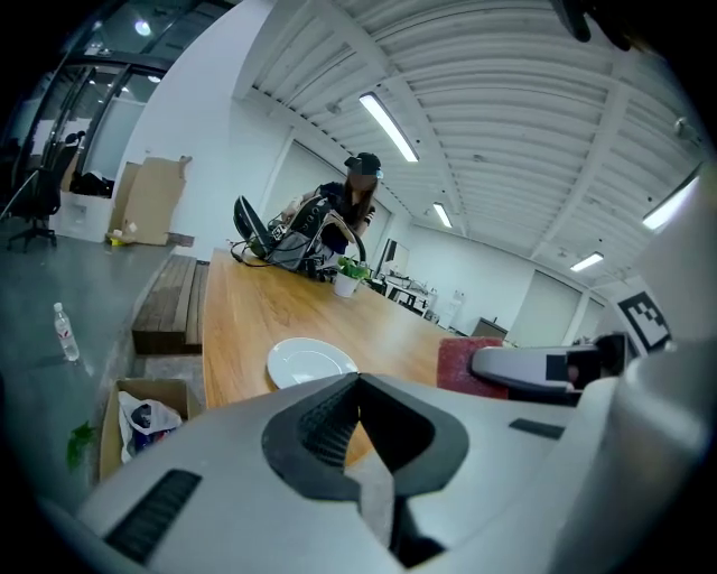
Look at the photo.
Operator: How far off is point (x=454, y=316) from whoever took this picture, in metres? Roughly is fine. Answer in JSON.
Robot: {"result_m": 4.1}
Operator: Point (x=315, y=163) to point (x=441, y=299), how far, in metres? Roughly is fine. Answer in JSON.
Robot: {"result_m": 4.5}
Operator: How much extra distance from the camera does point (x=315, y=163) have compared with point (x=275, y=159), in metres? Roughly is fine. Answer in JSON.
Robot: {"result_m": 0.6}
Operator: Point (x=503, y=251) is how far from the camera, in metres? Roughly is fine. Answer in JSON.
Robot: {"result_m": 3.6}
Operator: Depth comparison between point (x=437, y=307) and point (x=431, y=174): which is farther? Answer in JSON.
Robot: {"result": "point (x=437, y=307)"}
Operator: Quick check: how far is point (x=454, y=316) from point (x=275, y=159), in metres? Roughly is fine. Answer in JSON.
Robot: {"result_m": 5.3}
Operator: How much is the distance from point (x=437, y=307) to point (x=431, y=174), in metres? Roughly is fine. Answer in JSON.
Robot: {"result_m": 3.3}
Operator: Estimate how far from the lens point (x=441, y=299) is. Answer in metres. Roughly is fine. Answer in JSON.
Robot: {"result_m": 4.3}
